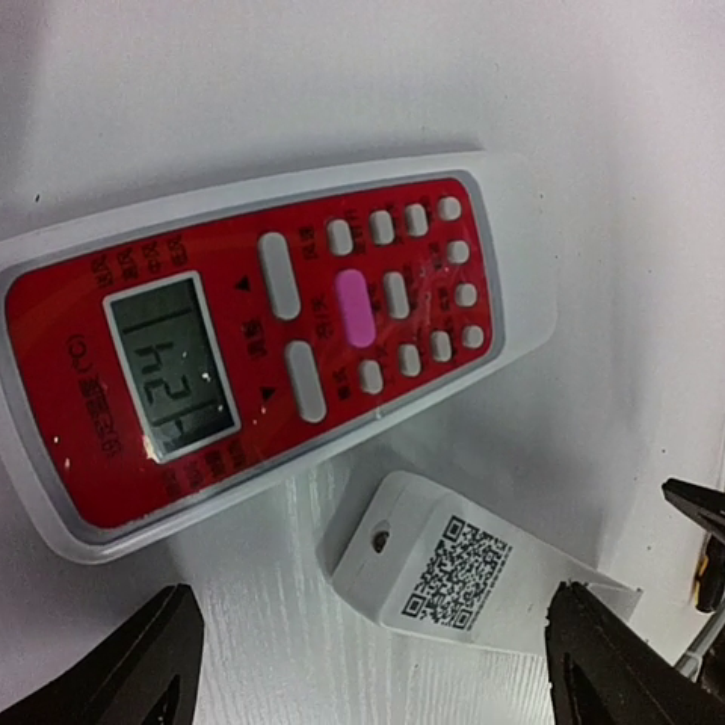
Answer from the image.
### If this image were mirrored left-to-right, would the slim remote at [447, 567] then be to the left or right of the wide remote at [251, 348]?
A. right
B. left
B

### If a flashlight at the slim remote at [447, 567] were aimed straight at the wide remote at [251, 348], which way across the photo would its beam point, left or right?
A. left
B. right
A

